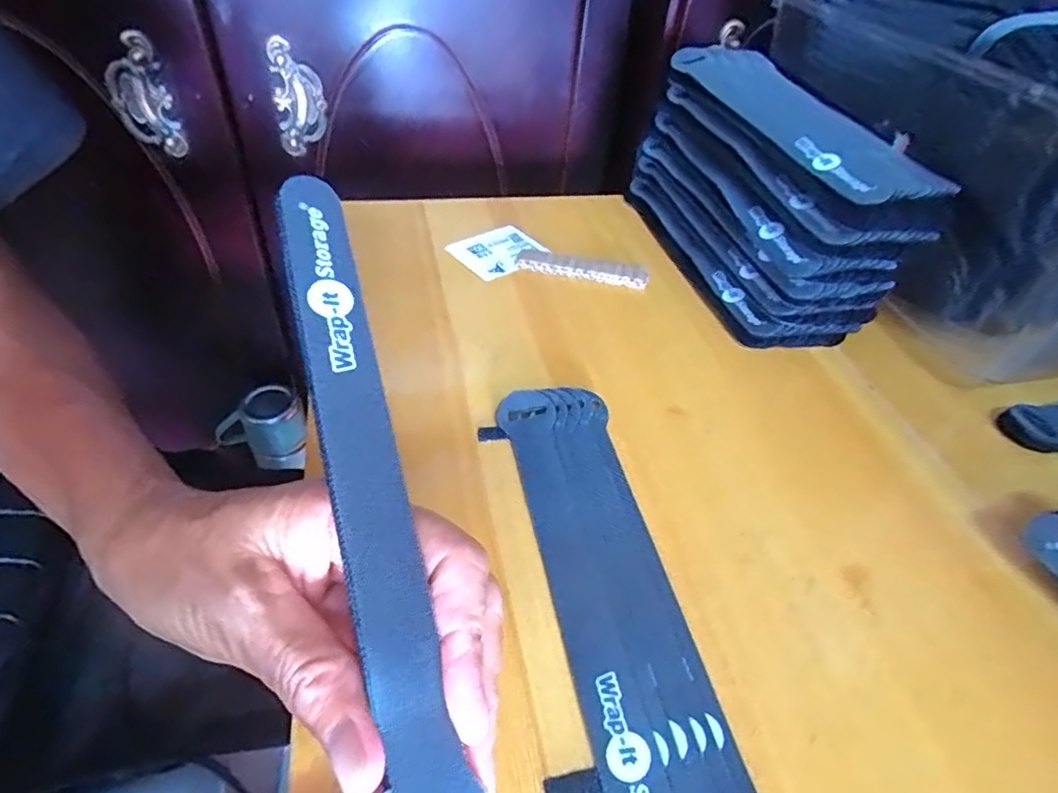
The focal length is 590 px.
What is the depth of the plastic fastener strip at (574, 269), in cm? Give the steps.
Edge pixels: (516, 257), (648, 279)
True span ≈ 8.8 cm
Apparent span = √((648 - 516)² + (279 - 257)²) = 134 px
Depth = focal length × true span / apparent span = 590 × 8.8 / 134 = 38.7 cm
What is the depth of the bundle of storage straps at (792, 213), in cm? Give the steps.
Edge pixels: (672, 56), (939, 236)
True span ≈ 20.8 cm
Apparent span = √((939 - 672)² + (236 - 56)²) = 322 px
Depth = focal length × true span / apparent span = 590 × 20.8 / 322 = 38.1 cm
